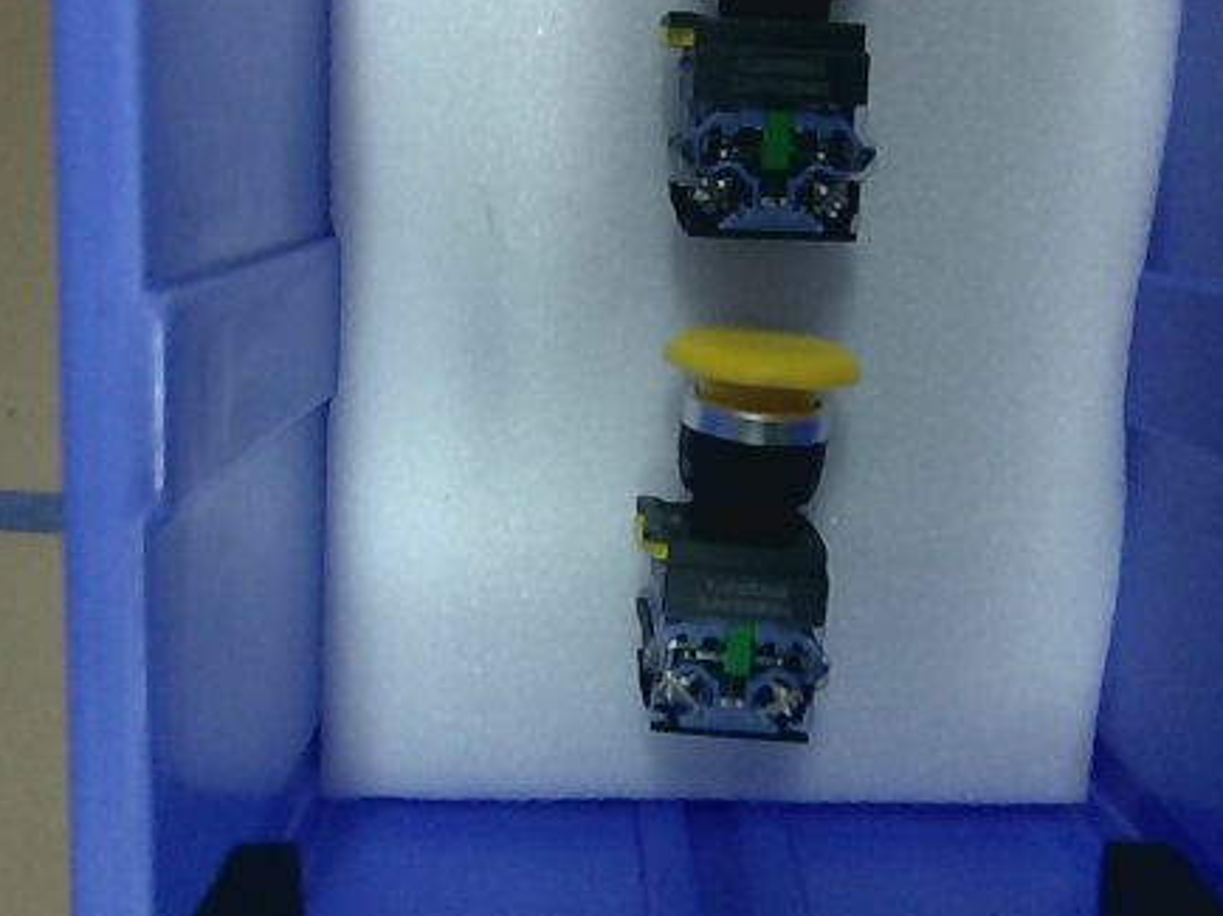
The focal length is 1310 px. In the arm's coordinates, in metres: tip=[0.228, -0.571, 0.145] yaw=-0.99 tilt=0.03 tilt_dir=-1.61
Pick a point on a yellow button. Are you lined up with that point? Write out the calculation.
Yellow button: pixel (750, 536)
Going straight down, the gripper lands at: (664, 631)
Error right in the image ~ 0.017 m
Error up in the image ~ 0.018 m
Image right, in the arm's axes = (cos(yaw), sin(yaw)) = (cos(-0.99), sin(-0.99)) = (0.549, -0.836)
Image up, in the arm's axes = (-sin(yaw), cos(yaw)) = (0.836, 0.549)
Move = error right * image right + error up * image up = 0.017 * (0.549, -0.836) + 0.018 * (0.836, 0.549) = (0.024, -0.004) m
Goal = tip + move = (0.228, -0.571) + (0.024, -0.004) = (0.252, -0.575) m
Distance to move = sqrt(0.024**2 + (-0.004)**2) = 0.024 m
Lined up (within 0.02 m)? 0.024 >= 0.02, so no
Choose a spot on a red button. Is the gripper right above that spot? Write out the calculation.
Red button: pixel (773, 29)
Going straight down, the gripper lands at: (664, 631)
Error right in the image ~ 0.020 m
Error up in the image ~ 0.112 m
Image right, in the arm's axes = (cos(yaw), sin(yaw)) = (cos(-0.99), sin(-0.99)) = (0.549, -0.836)
Image up, in the arm's axes = (-sin(yaw), cos(yaw)) = (0.836, 0.549)
Move = error right * image right + error up * image up = 0.020 * (0.549, -0.836) + 0.112 * (0.836, 0.549) = (0.105, 0.045) m
Goal = tip + move = (0.228, -0.571) + (0.105, 0.045) = (0.333, -0.526) m
Distance to move = sqrt(0.105**2 + 0.045**2) = 0.114 m
Lined up (within 0.02 m)? 0.114 >= 0.02, so no
